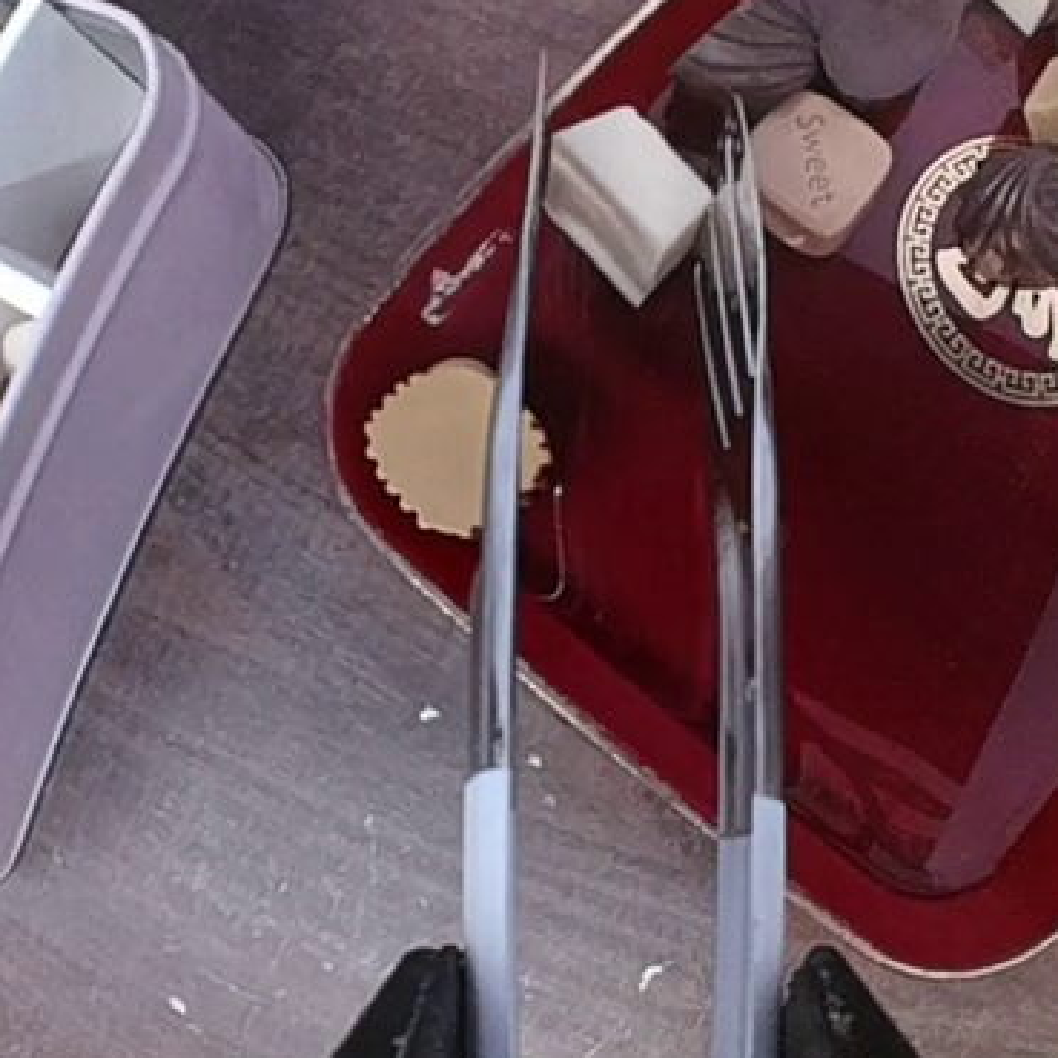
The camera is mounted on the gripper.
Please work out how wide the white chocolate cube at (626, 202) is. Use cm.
3.0cm

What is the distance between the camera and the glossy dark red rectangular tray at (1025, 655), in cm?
17.3cm

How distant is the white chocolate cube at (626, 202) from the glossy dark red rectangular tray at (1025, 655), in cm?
11.2cm

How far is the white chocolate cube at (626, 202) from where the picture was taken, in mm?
155mm

